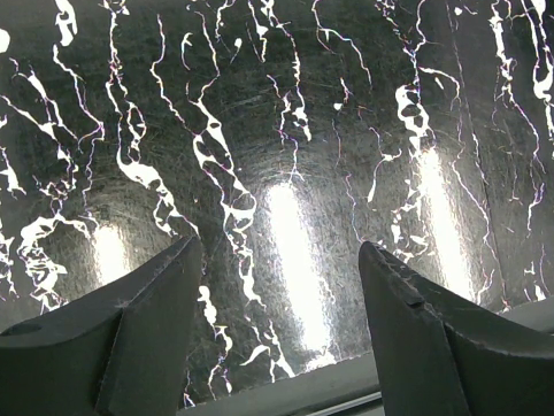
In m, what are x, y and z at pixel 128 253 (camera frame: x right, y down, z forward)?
(-0.107, 0.032, 0.324)

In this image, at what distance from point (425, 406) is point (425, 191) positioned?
0.974ft

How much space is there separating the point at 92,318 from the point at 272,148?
0.27 m

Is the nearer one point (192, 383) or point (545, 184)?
point (192, 383)

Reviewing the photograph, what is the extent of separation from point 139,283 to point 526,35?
0.41 metres

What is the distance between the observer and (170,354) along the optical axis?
114 millimetres

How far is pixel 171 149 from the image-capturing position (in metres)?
0.33

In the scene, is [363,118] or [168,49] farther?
[363,118]

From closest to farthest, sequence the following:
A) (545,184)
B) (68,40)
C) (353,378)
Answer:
(68,40) < (353,378) < (545,184)

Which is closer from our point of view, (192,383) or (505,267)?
(192,383)

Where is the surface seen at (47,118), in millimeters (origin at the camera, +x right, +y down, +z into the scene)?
(-161, -63, 314)

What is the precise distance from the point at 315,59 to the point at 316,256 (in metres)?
0.15

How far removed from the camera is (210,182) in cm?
33.4

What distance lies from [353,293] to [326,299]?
22 mm

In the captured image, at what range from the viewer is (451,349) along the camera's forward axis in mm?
73

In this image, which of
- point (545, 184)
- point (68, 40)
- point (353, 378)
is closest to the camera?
point (68, 40)

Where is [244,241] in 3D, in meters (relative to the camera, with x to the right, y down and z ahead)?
(-0.024, 0.025, 0.338)

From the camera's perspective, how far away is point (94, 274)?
0.32 meters

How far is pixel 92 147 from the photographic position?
0.32 m

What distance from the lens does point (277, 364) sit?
34.4 centimetres

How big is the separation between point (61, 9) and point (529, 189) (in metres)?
0.40

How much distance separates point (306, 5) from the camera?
13.56 inches

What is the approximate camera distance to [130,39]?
323 millimetres
